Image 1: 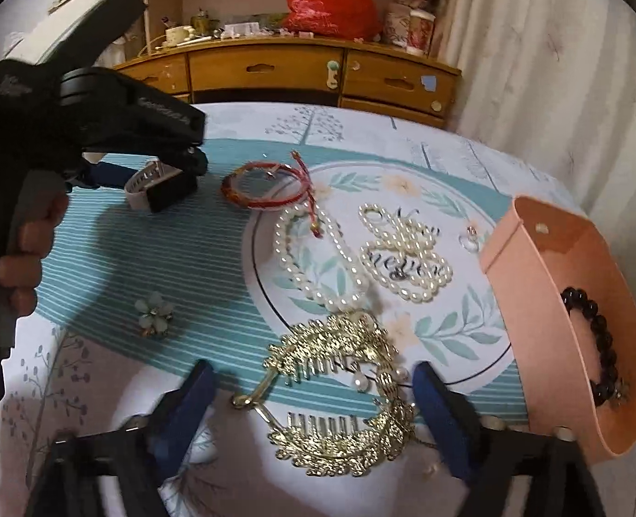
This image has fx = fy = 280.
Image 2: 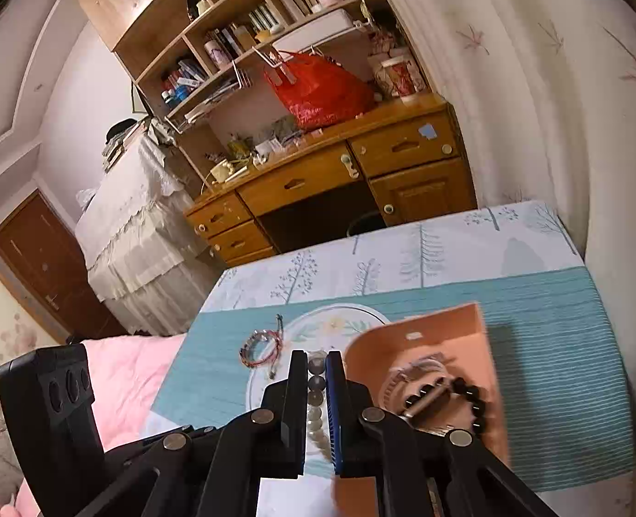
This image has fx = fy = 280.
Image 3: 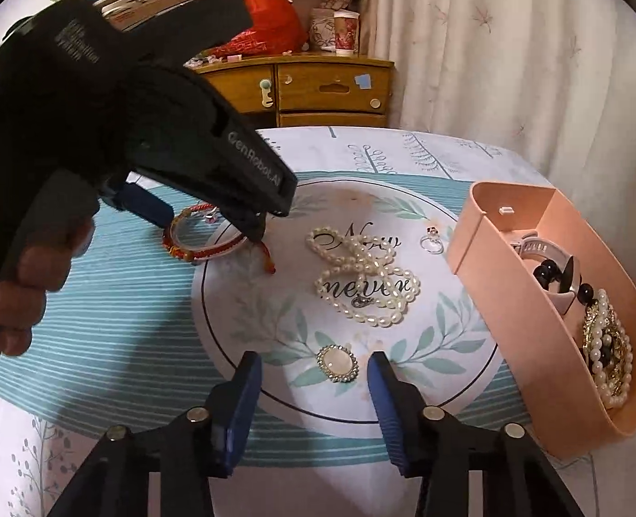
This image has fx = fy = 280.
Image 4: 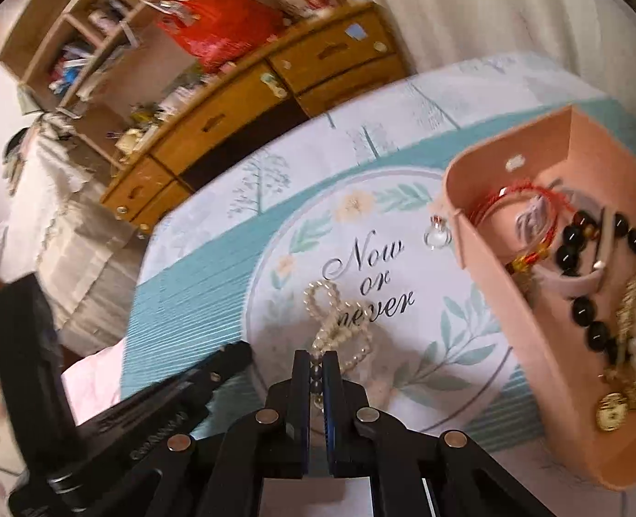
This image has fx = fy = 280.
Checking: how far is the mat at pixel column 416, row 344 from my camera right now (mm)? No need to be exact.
133

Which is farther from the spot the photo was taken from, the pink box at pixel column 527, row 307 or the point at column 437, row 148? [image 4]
point at column 437, row 148

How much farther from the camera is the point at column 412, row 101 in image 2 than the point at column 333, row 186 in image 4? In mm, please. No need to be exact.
628

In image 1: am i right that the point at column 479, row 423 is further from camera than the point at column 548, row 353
Nope.

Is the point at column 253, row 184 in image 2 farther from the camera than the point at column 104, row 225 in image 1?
Yep.

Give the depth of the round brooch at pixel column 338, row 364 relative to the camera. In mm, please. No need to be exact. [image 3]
124

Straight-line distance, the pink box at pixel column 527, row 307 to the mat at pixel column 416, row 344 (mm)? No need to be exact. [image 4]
67

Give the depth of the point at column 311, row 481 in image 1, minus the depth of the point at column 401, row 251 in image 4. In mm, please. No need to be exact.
-80

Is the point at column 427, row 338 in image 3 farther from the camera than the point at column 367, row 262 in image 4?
Nope.

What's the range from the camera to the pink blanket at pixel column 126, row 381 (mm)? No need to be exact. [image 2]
751

